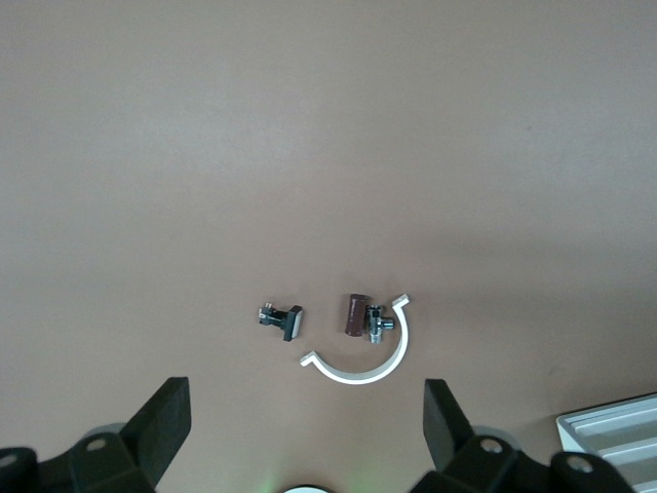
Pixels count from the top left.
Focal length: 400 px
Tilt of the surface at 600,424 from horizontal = 34 degrees
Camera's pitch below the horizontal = 80 degrees
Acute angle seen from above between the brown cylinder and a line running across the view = 82 degrees
